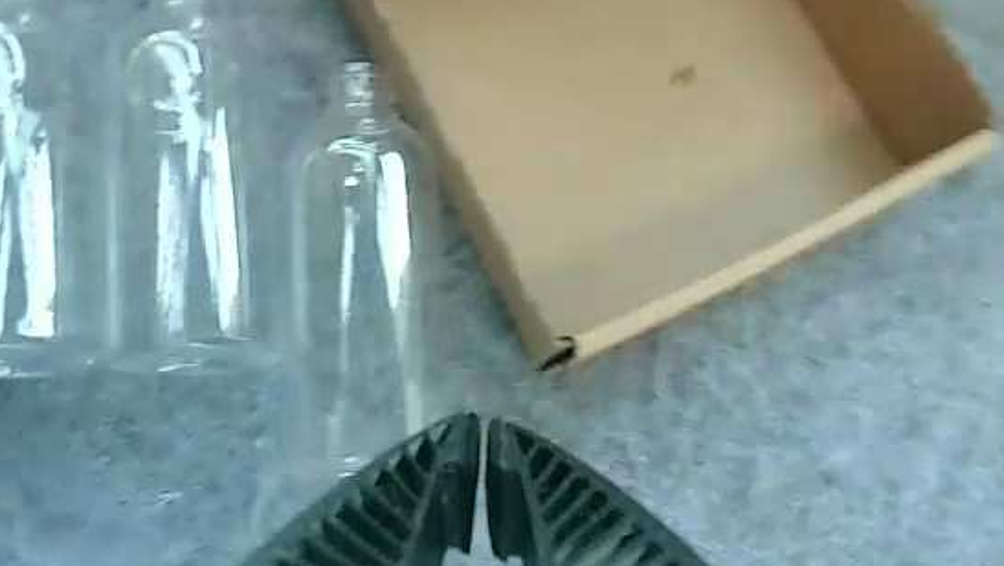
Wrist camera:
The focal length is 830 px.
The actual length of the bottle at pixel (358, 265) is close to 11.8 centimeters.
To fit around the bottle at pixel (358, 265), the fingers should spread 4.2 centimeters.
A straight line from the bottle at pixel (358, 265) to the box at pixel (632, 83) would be 10.7 centimeters long.
